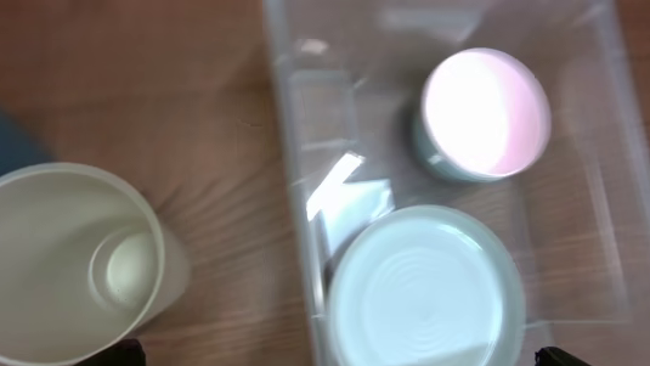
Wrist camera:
Swinging the camera left or right: which one points it more away from the container at <549, 223>? Answer: left
Panning which way, left or right, would be sensible if you want the container at <549, 223> centred in the shot? Answer: right
